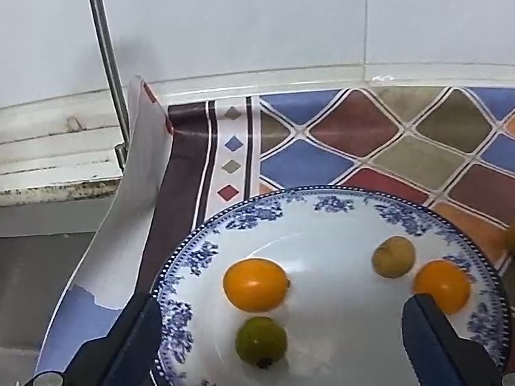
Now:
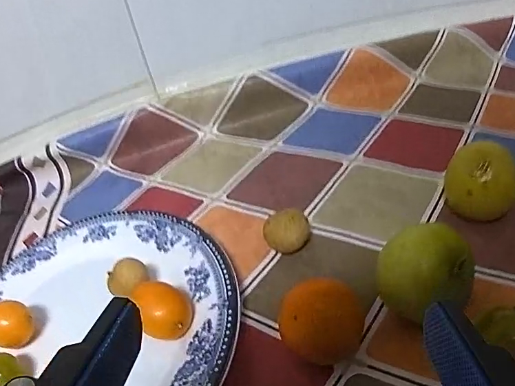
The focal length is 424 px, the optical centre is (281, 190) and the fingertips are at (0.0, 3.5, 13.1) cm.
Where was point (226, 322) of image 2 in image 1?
[501, 307]
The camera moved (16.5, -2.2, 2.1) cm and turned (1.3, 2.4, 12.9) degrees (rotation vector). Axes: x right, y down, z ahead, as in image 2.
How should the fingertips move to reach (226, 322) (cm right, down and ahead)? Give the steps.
Match in image 1: (501, 307)
Lens distortion: too large to triangulate
Depth by eye ~ 20.9 cm
Right of the camera ~ -2.8 cm
Down from the camera ~ 6.8 cm
From the fingertips = (right, down, depth) - fingertips = (-2.8, 6.8, 20.9) - (0.0, 3.5, 13.1) = (-2.8, 3.3, 7.8) cm
If I closed now, would that point be between the fingertips? no
